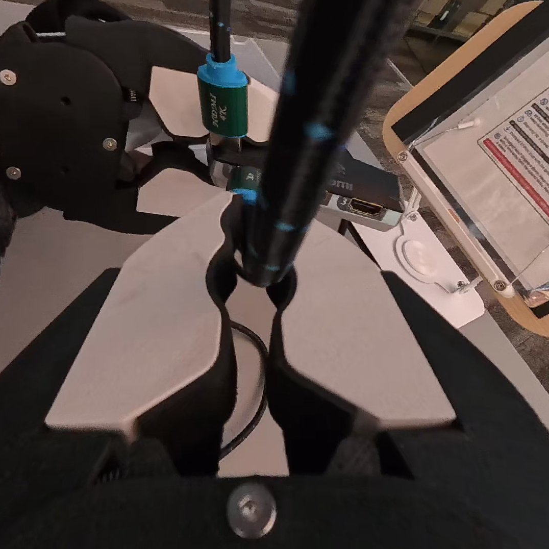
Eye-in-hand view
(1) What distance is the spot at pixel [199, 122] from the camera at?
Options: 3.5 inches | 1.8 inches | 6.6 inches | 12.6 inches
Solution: 6.6 inches
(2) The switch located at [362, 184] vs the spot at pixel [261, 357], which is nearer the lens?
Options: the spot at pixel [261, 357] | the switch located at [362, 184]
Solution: the switch located at [362, 184]
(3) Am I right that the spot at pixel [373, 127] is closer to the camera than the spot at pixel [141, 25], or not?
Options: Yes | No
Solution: No
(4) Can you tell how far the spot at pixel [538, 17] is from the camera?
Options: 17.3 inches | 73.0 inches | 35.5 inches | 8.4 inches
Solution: 17.3 inches
